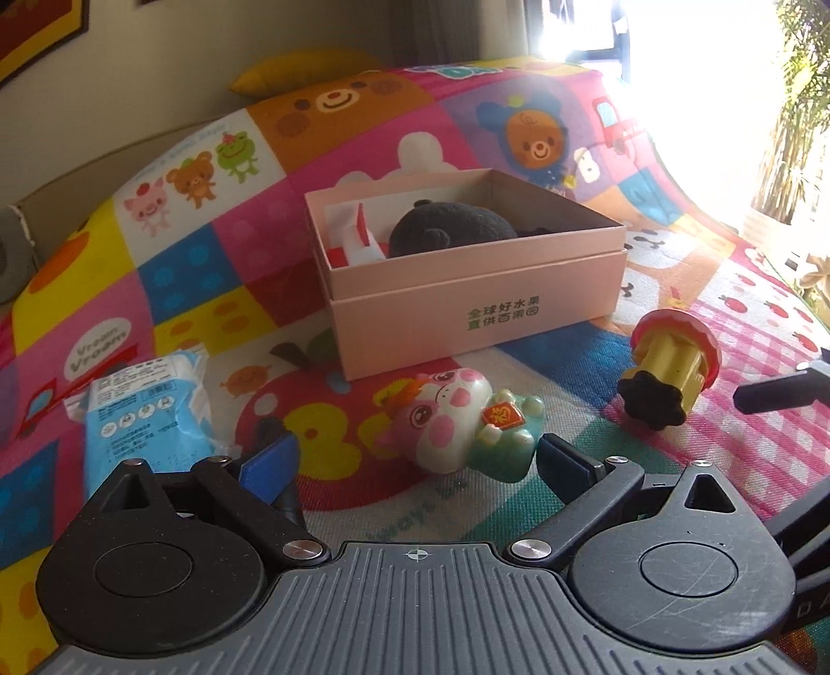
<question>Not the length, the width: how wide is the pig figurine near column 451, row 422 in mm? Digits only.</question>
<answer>42</answer>
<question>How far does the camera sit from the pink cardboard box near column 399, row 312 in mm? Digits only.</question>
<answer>201</answer>
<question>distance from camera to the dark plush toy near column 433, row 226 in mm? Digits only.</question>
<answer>232</answer>
